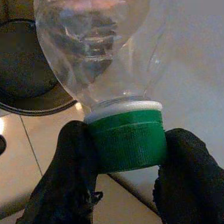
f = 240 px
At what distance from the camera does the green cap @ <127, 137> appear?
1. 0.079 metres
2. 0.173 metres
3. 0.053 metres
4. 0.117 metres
1
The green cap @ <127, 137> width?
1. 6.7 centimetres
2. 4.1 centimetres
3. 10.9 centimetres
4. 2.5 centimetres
4
